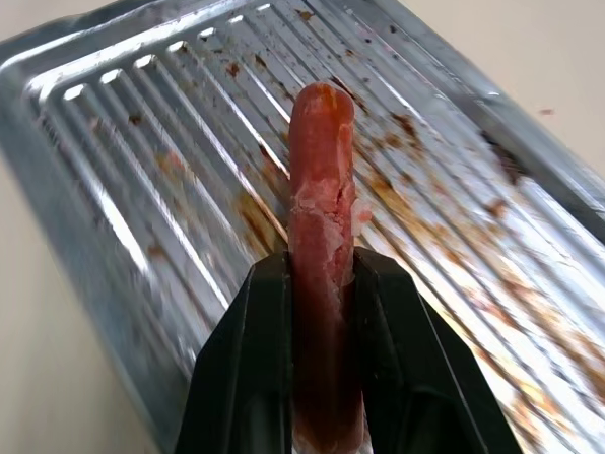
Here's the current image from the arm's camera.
Estimate the true distance between the spot at (290, 409) and the sausage seen at (321, 258). Reply in plain English.
Somewhere around 0.03 metres.

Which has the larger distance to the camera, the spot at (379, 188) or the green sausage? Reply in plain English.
The camera can't see the green sausage from here.

